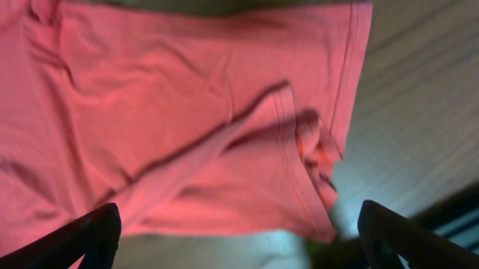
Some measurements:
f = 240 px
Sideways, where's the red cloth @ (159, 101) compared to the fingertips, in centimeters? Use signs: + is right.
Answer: -9.6
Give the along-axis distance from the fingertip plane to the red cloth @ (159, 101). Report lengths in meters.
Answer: 0.209
